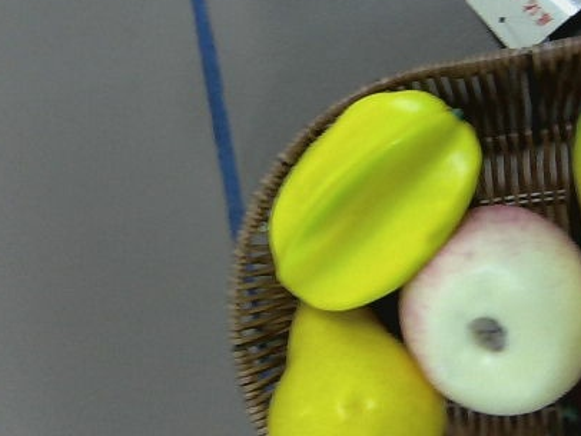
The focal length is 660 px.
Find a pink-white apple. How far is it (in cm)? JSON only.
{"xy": [498, 316], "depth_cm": 24.7}
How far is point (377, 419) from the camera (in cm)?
25.9
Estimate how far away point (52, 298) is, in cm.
38.9
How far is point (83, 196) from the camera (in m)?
0.382
